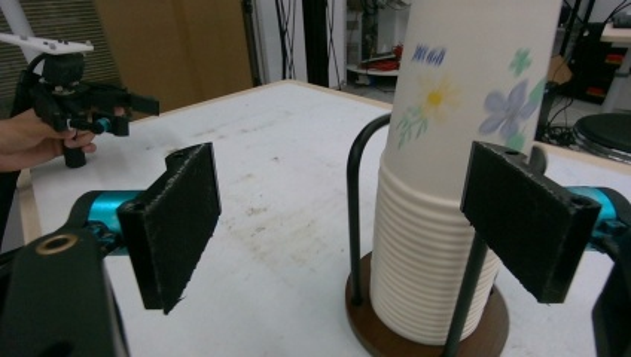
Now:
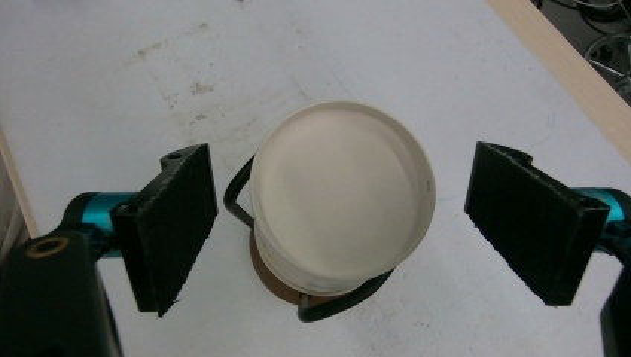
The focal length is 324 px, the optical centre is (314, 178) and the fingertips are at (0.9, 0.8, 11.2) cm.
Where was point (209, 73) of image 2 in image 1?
[260, 200]
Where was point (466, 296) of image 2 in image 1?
out of view
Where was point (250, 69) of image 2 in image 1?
[297, 191]
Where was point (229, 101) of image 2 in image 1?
[285, 214]
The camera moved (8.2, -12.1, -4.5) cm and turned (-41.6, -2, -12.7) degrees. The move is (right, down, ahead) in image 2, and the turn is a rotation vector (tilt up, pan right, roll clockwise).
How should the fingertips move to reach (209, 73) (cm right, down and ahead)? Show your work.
In image 1: (260, 200)
Lens distortion: small
Without the rotation = (260, 200) rotated by (41.6, 2, 12.7) degrees = (286, -86)
Disparity in y = -86 - 73 = -159 px
Pixels from centre = -86 - 178 = -264 px
Depth = (focal length × move down - pixels from centre × move ahead) / disparity = (324 × (-12.1) - (-264) × (-4.5)) / (-159) = (-3920.4 - 1188) / (-159) = -5108.4 / (-159) = 32.1 cm
Right of the camera = (x - centre x) × depth / focal length = (209 - 314) × 32.1 / 324 = -10.4 cm
Down from the camera = (y - centre y) × depth / focal length = (73 - 178) × 32.1 / 324 = -10.4 cm
Offset = (right, down, depth) - fingertips = (-10.4, -10.4, 32.1) - (0.9, 0.8, 11.2) = (-11.3, -11.2, 20.9) cm
Between the fingers? no
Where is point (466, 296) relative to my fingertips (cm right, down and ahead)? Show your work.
In image 1: out of view, so can't triangulate
Estimated depth ≈ 26.9 cm
Right of the camera = (x - centre x) × depth / focal length = (466 - 314) × 26.9 / 324 = 12.6 cm
Down from the camera = (y - centre y) × depth / focal length = (296 - 178) × 26.9 / 324 = 9.8 cm
Offset = (right, down, depth) - fingertips = (12.6, 9.8, 26.9) - (0.9, 0.8, 11.2) = (11.7, 9.0, 15.7) cm
Between the fingers? no
